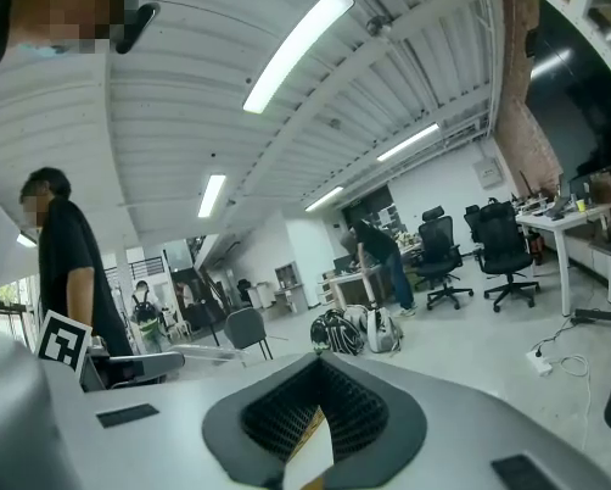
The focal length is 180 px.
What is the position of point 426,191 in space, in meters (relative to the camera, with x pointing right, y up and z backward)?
(2.932, 1.360, -3.928)

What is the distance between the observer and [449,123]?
2.694 metres

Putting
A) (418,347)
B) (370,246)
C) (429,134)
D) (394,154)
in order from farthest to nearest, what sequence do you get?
(394,154) → (429,134) → (370,246) → (418,347)

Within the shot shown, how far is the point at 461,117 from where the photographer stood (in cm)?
249.2

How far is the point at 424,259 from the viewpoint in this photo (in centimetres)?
215.3

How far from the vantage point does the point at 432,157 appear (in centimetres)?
374.0

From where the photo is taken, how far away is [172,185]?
2.496 metres

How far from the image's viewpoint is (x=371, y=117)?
2.460 m

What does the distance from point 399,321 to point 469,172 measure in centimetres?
390.8

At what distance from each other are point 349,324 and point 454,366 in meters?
1.002

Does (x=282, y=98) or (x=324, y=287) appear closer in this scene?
(x=282, y=98)

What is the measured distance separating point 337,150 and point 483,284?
3174 mm

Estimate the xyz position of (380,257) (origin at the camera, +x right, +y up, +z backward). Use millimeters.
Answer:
(914, -148, -2133)

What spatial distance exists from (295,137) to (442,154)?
12.210 ft

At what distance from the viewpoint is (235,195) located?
3.482m

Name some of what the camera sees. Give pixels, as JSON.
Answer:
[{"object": "person", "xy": [63, 274]}]

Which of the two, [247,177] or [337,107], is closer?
[337,107]

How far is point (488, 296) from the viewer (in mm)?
1464
